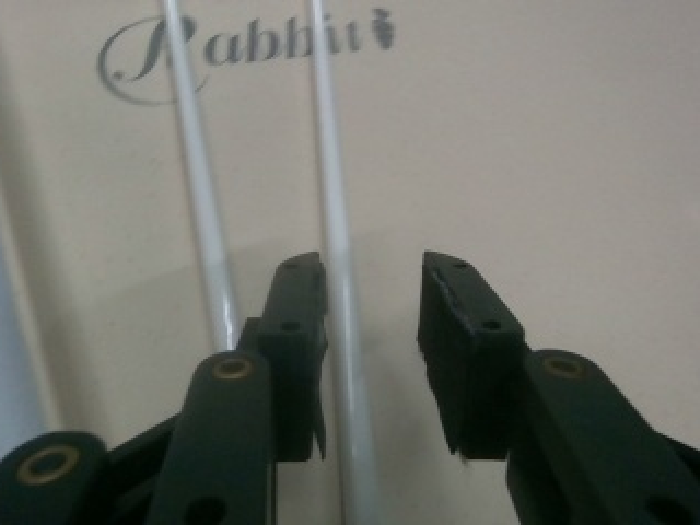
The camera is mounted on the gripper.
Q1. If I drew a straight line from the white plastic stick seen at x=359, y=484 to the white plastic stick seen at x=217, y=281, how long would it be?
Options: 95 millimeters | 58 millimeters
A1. 58 millimeters

